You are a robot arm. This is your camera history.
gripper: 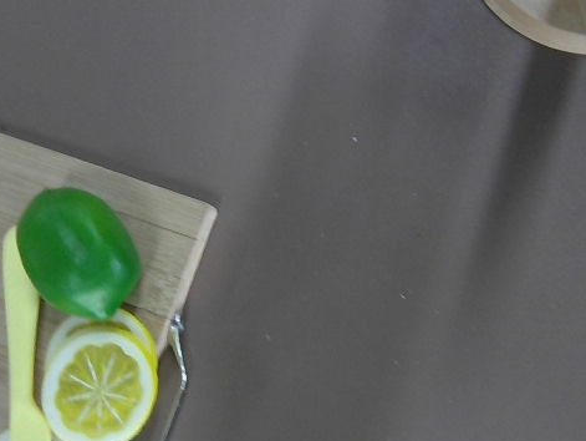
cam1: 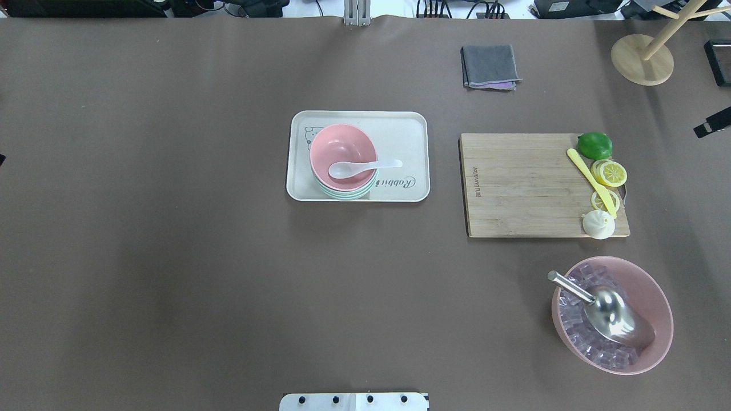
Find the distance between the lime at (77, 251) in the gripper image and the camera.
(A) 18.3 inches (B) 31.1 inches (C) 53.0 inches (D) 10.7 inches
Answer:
D
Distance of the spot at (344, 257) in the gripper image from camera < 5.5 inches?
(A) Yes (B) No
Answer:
B
